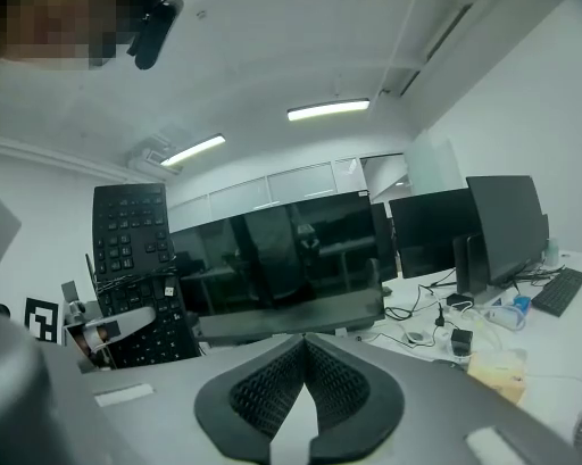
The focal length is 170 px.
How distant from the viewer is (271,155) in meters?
3.025

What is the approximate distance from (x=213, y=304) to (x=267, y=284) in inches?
7.19

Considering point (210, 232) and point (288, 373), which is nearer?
point (288, 373)

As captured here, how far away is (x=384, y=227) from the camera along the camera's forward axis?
2.386 feet

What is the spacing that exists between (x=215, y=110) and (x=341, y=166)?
91.67 inches

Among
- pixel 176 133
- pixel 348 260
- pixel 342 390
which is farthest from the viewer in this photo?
pixel 176 133

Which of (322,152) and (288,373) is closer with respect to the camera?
(288,373)

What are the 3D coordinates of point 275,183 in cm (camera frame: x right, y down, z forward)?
(-27.9, -87.7, 304.5)

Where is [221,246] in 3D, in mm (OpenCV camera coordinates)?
(-192, 36, 455)

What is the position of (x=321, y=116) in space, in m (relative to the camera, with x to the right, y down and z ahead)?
(0.526, -2.168, 2.870)

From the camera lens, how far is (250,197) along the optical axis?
3.097 m

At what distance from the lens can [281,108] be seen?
8.803ft

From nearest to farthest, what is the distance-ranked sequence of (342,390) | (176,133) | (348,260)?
1. (342,390)
2. (348,260)
3. (176,133)

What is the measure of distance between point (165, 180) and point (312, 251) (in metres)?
4.279

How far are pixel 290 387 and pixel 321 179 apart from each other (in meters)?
3.079

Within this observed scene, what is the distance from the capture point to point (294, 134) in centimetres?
295.0

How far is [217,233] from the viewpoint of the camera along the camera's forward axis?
1.501ft

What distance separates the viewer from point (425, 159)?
227.5 centimetres

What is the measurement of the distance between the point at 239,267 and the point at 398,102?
416.0cm

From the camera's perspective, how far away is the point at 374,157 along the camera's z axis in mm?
2810

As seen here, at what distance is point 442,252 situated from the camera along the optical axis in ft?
2.052

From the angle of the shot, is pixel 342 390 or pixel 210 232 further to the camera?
pixel 210 232

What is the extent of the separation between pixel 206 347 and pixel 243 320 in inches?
12.46
